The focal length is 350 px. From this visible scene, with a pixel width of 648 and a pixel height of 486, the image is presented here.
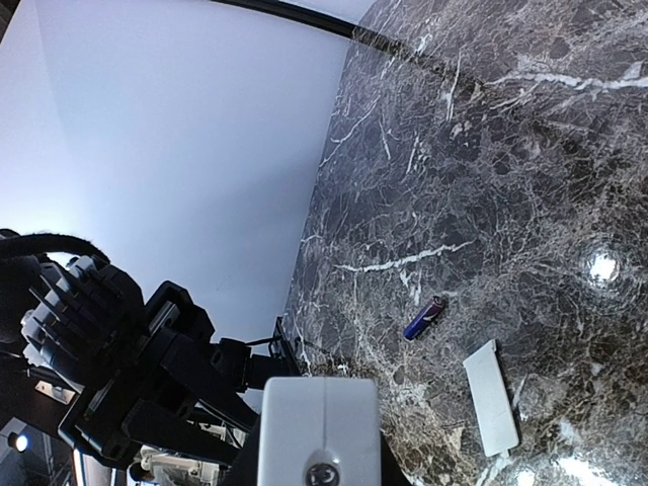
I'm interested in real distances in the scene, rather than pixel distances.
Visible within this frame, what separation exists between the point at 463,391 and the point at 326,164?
53.9 centimetres

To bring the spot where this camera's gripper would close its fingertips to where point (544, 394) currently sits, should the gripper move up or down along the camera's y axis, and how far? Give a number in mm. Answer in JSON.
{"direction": "down", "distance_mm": 19}

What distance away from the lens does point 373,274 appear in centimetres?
35.1

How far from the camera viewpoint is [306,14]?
71.6 cm

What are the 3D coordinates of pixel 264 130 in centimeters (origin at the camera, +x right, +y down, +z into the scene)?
(-10.9, -25.1, 73.5)

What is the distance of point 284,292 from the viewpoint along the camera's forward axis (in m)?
0.783

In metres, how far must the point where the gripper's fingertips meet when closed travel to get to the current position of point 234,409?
0.067

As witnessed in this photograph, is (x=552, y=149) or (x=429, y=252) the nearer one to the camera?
(x=552, y=149)

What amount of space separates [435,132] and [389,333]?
182 mm

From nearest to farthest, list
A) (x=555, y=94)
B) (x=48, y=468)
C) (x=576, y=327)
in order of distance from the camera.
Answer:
(x=576, y=327) < (x=555, y=94) < (x=48, y=468)

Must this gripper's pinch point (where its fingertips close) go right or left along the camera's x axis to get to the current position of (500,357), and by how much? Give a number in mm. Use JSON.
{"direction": "right", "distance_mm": 101}

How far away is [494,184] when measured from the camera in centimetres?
20.0

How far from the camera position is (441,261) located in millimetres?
241

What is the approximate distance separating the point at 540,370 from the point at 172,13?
0.930 meters

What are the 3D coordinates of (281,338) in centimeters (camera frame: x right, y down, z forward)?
(-6.6, 19.4, 69.0)

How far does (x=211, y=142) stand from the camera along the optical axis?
0.715 m

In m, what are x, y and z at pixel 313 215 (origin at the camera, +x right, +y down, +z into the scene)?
(-0.002, -0.055, 0.672)

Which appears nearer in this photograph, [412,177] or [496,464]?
[496,464]

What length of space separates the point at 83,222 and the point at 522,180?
0.811 metres

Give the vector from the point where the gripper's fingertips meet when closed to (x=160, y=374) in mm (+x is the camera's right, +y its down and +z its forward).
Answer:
(-74, 10, 53)

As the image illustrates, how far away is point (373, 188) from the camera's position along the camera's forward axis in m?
0.403

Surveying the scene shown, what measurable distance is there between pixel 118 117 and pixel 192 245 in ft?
1.126

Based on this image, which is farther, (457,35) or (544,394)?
(457,35)

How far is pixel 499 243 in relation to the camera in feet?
0.612

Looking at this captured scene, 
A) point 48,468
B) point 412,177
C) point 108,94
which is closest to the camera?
point 412,177

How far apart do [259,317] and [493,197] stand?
655mm

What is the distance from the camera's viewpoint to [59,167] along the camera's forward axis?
2.105 ft
